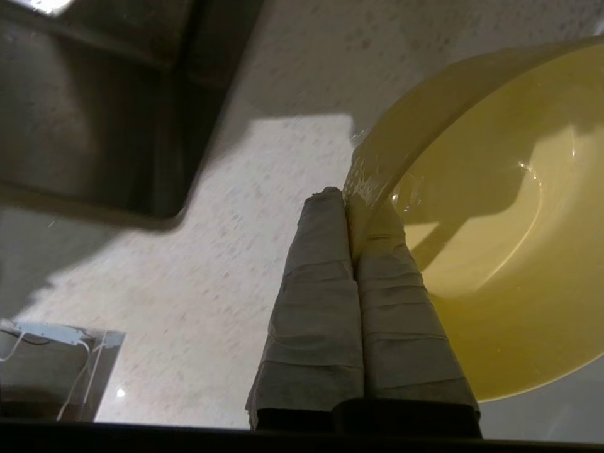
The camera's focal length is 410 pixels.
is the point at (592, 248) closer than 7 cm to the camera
No

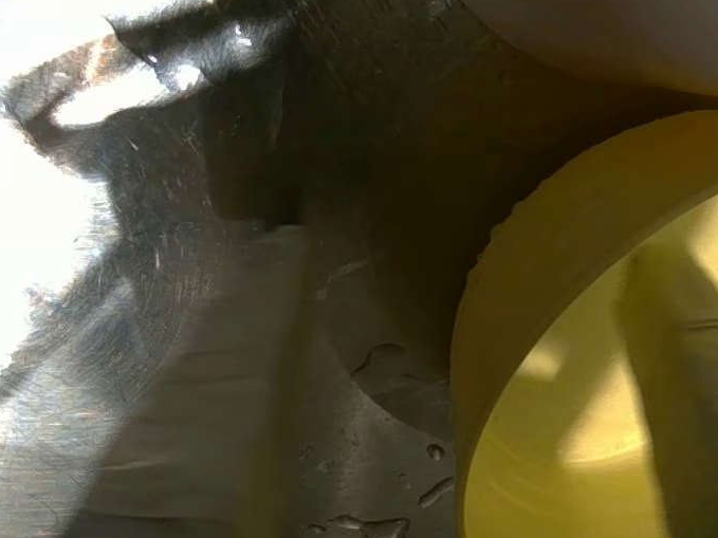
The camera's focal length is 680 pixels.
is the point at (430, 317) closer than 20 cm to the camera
Yes

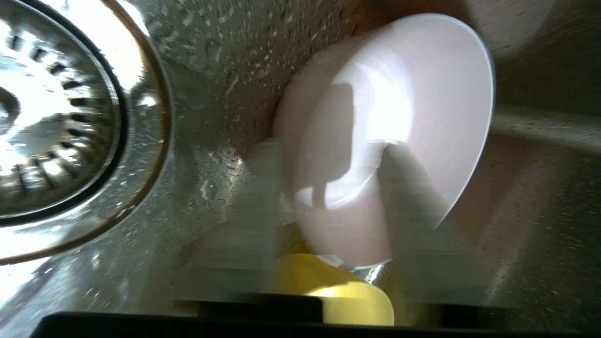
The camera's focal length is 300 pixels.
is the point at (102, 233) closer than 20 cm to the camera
Yes

